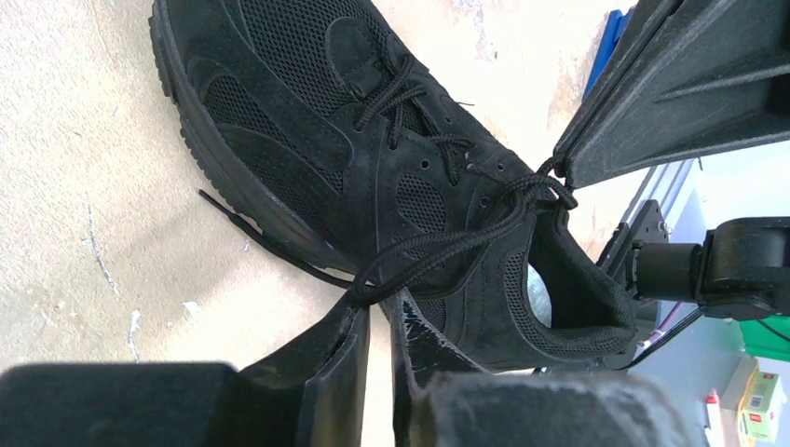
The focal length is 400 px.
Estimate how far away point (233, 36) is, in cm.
14.1
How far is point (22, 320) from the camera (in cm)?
14.4
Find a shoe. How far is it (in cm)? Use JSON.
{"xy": [379, 186], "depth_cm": 16.2}
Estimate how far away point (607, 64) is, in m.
0.14
